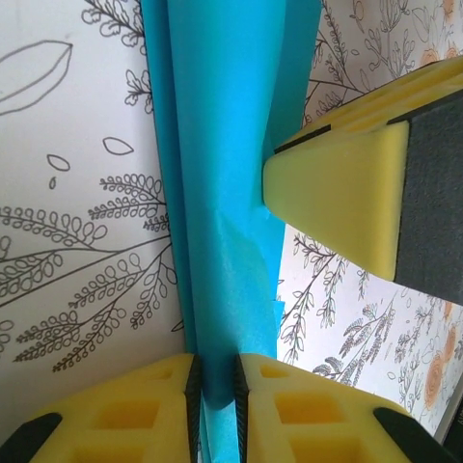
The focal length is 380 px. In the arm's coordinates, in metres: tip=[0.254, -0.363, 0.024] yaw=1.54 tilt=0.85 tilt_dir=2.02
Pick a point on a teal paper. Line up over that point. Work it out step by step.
Teal paper: at (233, 58)
Where the gripper would land: (209, 365)
Offset right in the picture ≈ 0.001 m
Offset up in the picture ≈ 0.073 m
Picture right, in the arm's axes = (cos(yaw), sin(yaw)) = (cos(1.54), sin(1.54)) = (0.031, 1.000)
Picture up, in the arm's axes = (-sin(yaw), cos(yaw)) = (-1.000, 0.031)
Move = offset right · picture right + offset up · picture up = 0.001 · (0.031, 1.000) + 0.073 · (-1.000, 0.031) = (-0.073, 0.003) m
New position = tip + move = (0.254, -0.363) + (-0.073, 0.003) = (0.181, -0.360) m
Length of the move = √((-0.073)² + 0.003²) = 0.073 m
Lined up already (within 0.02 m)? 0.073 ≥ 0.02, so no
